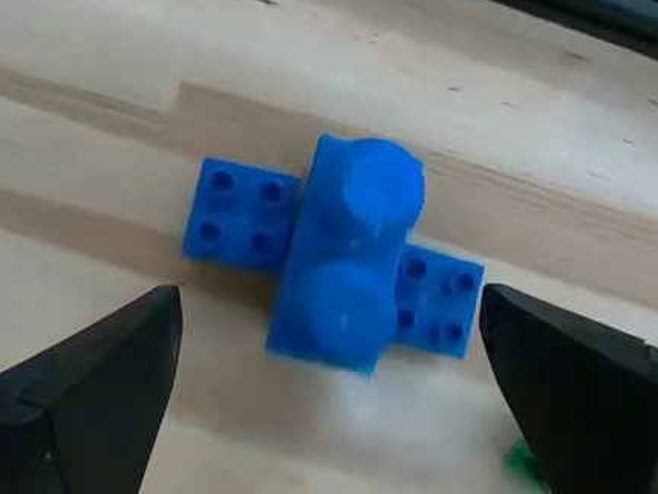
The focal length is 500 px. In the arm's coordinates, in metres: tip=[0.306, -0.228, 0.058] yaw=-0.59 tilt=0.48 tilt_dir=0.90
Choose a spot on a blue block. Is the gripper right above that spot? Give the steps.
Blue block: pixel (244, 210)
Spot straight below the gripper: (330, 302)
Gap right in the picture ≈ -0.023 m
Gap up in the picture ≈ 0.027 m
Picture right, in the arm's axes = (cos(yaw), sin(yaw)) = (cos(-0.59), sin(-0.59)) = (0.831, -0.556)
Picture up, in the arm's axes = (-sin(yaw), cos(yaw)) = (0.556, 0.831)
Move = gap right × picture right + gap up × picture up = -0.023 × (0.831, -0.556) + 0.027 × (0.556, 0.831) = (-0.004, 0.035) m
Goal = tip + move = (0.306, -0.228) + (-0.004, 0.035) = (0.302, -0.193) m
Distance to move = √((-0.004)² + 0.035²) = 0.035 m
Lined up (within 0.02 m)? 0.035 ≥ 0.02, so no
